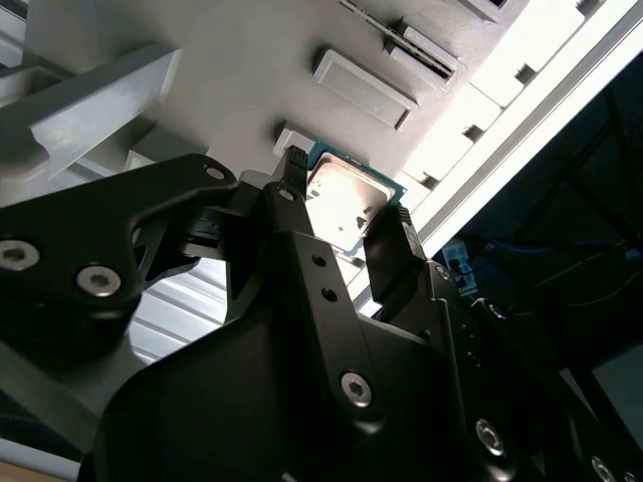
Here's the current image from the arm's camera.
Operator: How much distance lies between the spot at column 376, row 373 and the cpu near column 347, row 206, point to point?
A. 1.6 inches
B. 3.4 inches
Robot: B
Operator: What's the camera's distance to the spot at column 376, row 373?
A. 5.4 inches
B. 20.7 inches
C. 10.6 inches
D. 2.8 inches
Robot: D
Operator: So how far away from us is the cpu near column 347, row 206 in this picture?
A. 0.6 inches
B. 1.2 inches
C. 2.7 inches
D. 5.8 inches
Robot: D
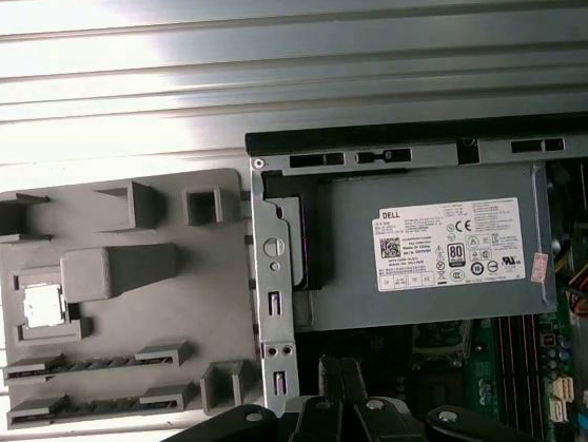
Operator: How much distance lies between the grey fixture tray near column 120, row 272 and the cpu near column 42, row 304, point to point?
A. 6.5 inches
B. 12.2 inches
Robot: A
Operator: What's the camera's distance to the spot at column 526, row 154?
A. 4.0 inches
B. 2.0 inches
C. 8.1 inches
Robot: C
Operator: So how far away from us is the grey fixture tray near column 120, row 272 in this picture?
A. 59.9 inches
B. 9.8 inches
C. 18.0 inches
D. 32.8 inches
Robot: B
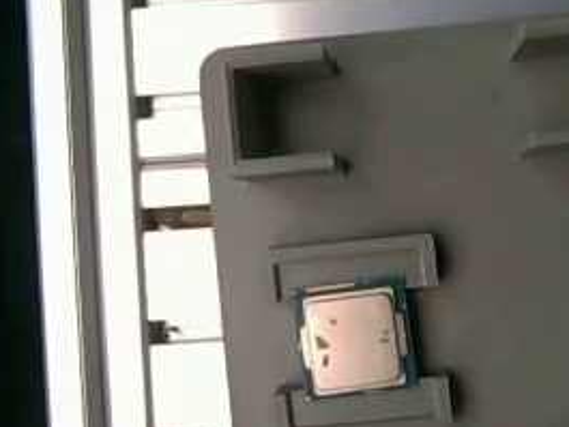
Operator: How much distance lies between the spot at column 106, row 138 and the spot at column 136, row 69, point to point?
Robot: 1.0 inches
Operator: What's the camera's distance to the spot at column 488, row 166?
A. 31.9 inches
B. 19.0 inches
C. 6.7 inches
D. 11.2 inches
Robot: D
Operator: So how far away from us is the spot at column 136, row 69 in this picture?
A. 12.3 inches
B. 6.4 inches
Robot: A
